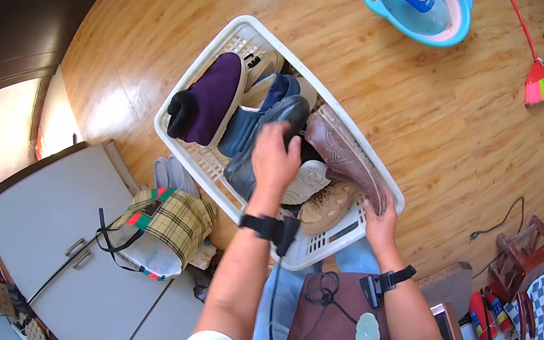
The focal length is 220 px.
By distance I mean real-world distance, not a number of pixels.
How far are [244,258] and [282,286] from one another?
0.364 metres

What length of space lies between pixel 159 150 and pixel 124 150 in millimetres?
269

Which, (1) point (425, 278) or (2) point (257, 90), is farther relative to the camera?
(1) point (425, 278)

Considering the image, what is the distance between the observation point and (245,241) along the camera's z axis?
1.023ft

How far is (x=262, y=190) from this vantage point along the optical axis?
0.348 metres

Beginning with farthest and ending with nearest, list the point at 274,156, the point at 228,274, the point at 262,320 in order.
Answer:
the point at 262,320
the point at 274,156
the point at 228,274

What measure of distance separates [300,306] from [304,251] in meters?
0.167

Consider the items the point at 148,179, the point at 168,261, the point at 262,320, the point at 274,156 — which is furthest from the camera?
the point at 148,179

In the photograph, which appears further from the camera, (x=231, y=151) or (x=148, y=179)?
(x=148, y=179)

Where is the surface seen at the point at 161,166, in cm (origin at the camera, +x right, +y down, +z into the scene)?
(-48.4, -2.0, 87.4)

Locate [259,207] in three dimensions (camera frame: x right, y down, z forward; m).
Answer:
(-0.019, 0.058, 0.336)

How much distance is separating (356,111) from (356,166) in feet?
1.203

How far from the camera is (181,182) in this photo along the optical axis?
867 mm

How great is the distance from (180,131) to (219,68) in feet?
0.577

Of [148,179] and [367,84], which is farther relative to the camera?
[148,179]

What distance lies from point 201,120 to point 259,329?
514 mm

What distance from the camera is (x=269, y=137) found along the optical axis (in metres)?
0.367

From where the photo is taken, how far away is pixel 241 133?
1.705 feet

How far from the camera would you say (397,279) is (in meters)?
0.304

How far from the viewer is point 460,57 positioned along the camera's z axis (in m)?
0.476

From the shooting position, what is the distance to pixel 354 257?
0.593 m

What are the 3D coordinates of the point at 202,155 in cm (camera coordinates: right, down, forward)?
(-19.1, -4.1, 58.1)

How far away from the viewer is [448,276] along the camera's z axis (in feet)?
2.149
